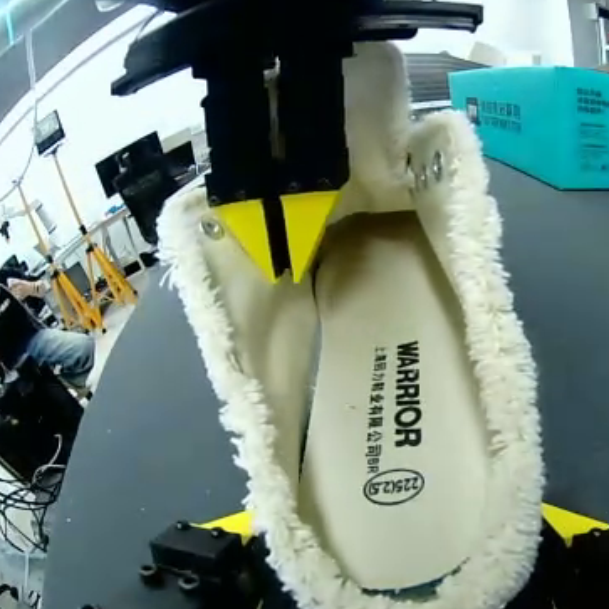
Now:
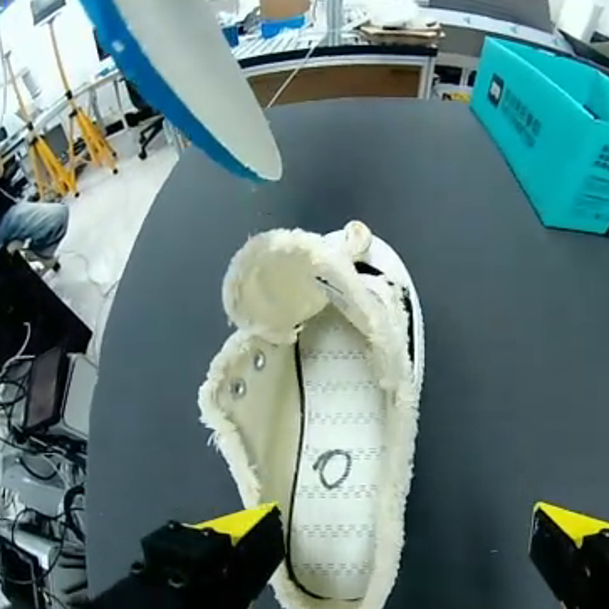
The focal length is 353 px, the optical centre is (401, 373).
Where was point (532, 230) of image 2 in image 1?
[549, 196]
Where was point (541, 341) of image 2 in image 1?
[602, 257]
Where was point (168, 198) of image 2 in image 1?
hidden
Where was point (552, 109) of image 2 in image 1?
[523, 87]
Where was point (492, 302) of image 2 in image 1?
[537, 239]
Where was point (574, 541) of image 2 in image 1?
on the gripper
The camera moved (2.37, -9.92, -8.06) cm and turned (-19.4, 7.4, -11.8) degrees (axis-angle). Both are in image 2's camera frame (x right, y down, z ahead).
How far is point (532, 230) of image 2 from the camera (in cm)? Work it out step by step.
Match in image 1: (549, 196)
Lens distortion: too large to triangulate
Depth: about 34.1 cm
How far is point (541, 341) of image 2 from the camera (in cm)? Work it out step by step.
Match in image 1: (602, 257)
Lens distortion: too large to triangulate
Depth: about 28.1 cm
